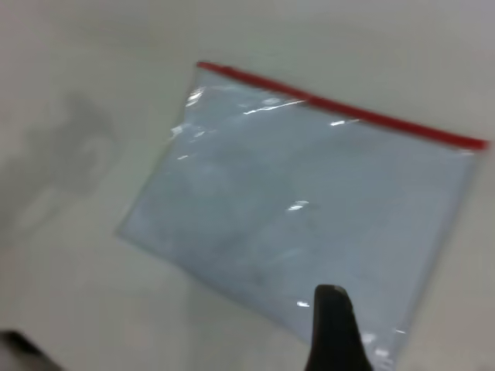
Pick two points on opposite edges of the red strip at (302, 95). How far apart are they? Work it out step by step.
Actual size ≈ 32.8 cm
Edge pixels: (197, 65), (486, 148)
Apparent size = √((486 - 197)² + (148 - 65)²) = 301 px
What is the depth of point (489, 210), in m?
0.401
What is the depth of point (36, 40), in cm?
69.5
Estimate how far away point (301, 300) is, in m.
0.424
